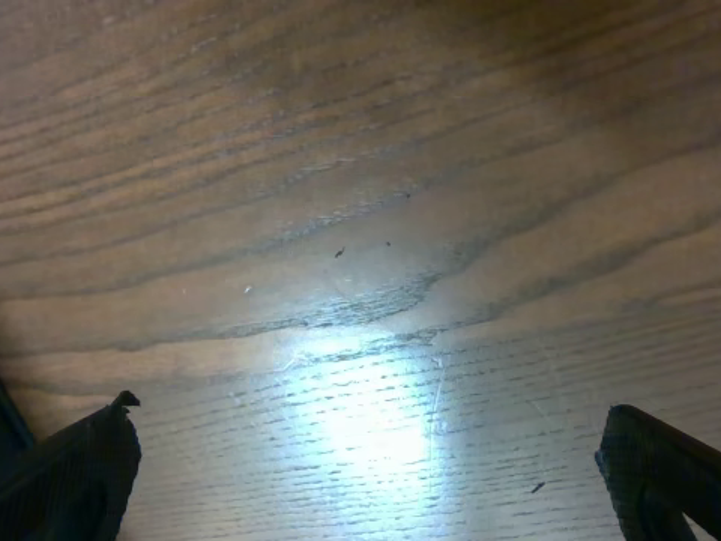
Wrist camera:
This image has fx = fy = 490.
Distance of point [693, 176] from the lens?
14.6 cm

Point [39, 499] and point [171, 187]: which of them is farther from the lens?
point [171, 187]

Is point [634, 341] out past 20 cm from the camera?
no

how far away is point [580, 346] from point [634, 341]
1.8 cm

